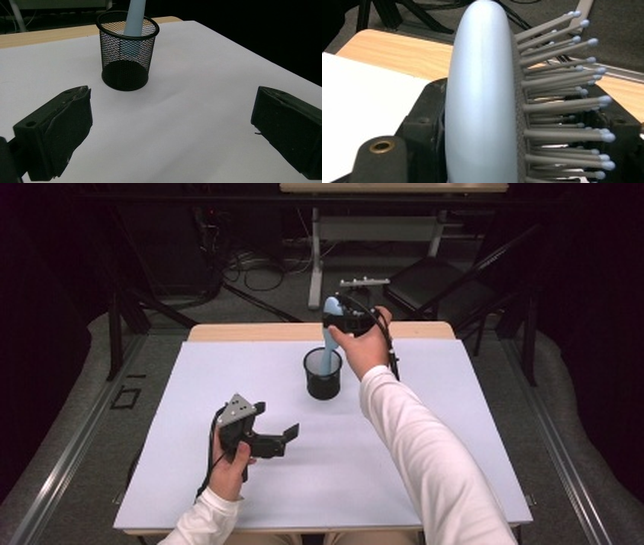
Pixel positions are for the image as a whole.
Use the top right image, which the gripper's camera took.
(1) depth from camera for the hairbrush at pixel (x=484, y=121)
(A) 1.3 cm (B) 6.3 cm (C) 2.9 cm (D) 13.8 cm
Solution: (B)
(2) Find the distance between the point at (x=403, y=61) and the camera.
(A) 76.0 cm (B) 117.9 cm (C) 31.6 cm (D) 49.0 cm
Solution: (D)
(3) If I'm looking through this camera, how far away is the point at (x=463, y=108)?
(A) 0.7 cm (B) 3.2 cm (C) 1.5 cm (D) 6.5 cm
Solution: (D)
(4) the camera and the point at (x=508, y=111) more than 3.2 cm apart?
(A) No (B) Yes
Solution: (B)
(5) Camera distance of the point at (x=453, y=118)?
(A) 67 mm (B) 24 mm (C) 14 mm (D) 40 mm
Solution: (A)
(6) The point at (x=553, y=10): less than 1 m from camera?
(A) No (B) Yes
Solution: (A)
